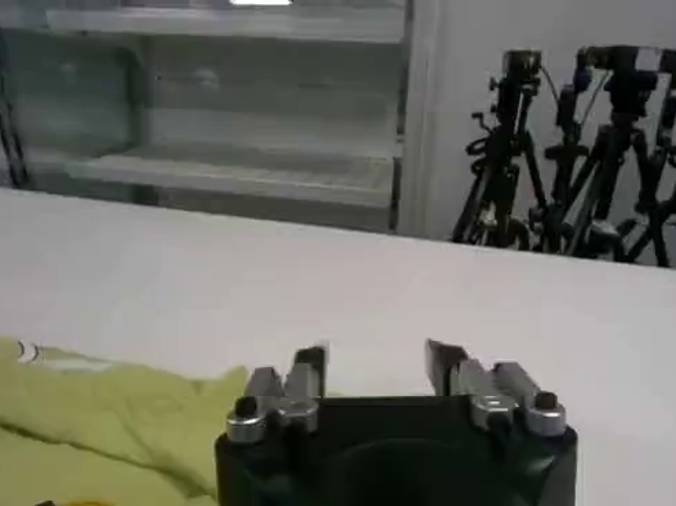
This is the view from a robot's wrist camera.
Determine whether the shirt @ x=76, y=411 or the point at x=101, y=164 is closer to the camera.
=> the shirt @ x=76, y=411
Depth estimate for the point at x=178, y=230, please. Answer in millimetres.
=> around 621 millimetres
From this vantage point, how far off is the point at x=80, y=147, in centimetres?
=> around 133.9 centimetres
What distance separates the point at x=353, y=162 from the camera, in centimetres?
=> around 135.2 centimetres
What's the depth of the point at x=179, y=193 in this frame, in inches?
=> around 62.8 inches
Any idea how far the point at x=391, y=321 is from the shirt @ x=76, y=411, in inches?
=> around 9.8 inches
